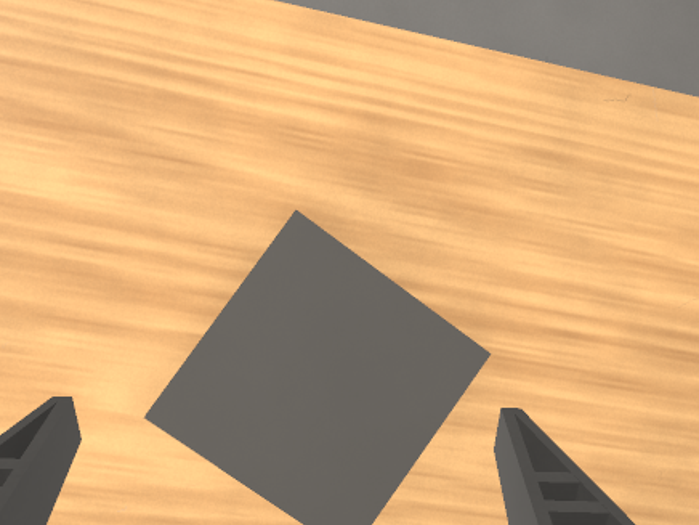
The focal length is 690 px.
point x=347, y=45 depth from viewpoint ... 22 centimetres
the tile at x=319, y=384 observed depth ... 22 centimetres
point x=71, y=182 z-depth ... 21 centimetres
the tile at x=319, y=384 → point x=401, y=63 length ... 11 centimetres
